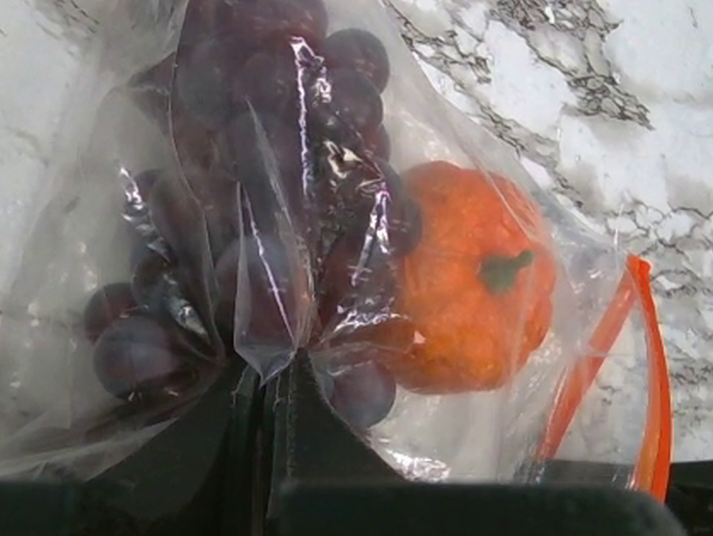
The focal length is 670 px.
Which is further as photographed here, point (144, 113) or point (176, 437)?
point (144, 113)

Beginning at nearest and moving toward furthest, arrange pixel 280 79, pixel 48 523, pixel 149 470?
pixel 48 523 < pixel 149 470 < pixel 280 79

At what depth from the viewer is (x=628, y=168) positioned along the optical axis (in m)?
0.35

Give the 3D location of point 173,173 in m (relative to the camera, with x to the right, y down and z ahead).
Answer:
(-0.048, -0.025, 0.172)

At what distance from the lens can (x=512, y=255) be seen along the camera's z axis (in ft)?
0.71

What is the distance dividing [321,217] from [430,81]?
0.438 feet

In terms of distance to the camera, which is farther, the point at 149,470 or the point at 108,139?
the point at 108,139

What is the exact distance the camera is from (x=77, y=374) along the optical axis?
0.578 ft

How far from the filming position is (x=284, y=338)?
14.2 cm

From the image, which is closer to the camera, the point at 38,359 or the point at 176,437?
the point at 176,437

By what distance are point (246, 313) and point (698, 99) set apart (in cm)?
35.1

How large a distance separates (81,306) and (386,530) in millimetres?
168

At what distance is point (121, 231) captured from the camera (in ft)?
0.59

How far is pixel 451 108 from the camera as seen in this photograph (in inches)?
10.99

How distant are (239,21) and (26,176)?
2.91 inches

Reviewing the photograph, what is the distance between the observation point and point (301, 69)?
17.1cm

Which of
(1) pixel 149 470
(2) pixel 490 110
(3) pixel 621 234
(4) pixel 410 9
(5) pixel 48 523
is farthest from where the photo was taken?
(3) pixel 621 234

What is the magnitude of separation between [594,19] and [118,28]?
245 millimetres

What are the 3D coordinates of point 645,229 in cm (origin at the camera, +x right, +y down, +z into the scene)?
(14.9, -2.0, 35.8)

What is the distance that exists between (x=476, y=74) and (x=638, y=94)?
0.391 feet

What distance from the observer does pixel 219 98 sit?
0.17 meters

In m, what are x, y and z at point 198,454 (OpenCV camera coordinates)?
(-0.020, 0.024, 0.084)

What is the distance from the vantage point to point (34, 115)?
18.4cm
